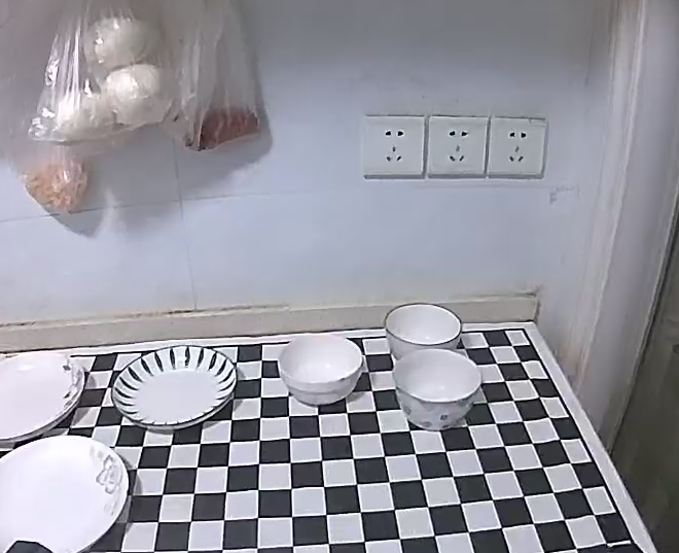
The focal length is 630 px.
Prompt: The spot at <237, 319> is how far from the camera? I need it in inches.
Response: 37.5 in

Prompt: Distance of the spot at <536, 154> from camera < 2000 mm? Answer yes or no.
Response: yes

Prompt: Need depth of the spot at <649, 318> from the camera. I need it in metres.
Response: 0.778 m

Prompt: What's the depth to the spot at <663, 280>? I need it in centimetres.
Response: 75.1 cm

